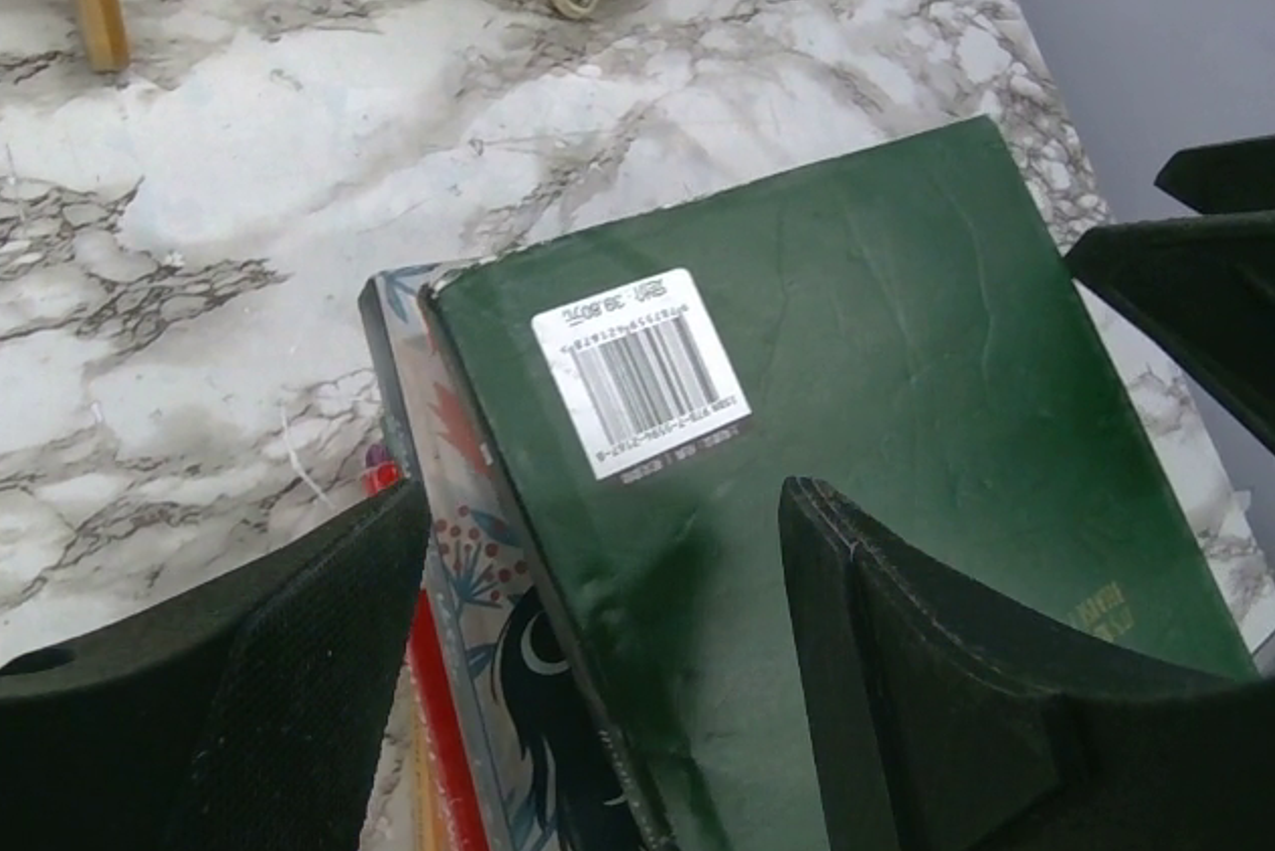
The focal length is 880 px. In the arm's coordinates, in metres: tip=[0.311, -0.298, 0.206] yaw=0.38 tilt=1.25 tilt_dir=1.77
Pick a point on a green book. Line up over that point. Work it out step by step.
Green book: pixel (823, 326)
Going straight down, the gripper lands at: (589, 500)
Error right in the image ≈ 0.050 m
Error up in the image ≈ 0.041 m
Image right, in the arm's axes = (cos(yaw), sin(yaw)) = (cos(0.38), sin(0.38)) = (0.929, 0.371)
Image up, in the arm's axes = (-sin(yaw), cos(yaw)) = (-0.371, 0.929)
Move = error right × image right + error up × image up = 0.050 × (0.929, 0.371) + 0.041 × (-0.371, 0.929) = (0.031, 0.057) m
Target = tip + move = (0.311, -0.298) + (0.031, 0.057) = (0.342, -0.241) m
Distance to move = √(0.031² + 0.057²) = 0.065 m
Lined up before the move (within 0.02 m)? 0.065 ≥ 0.02, so no
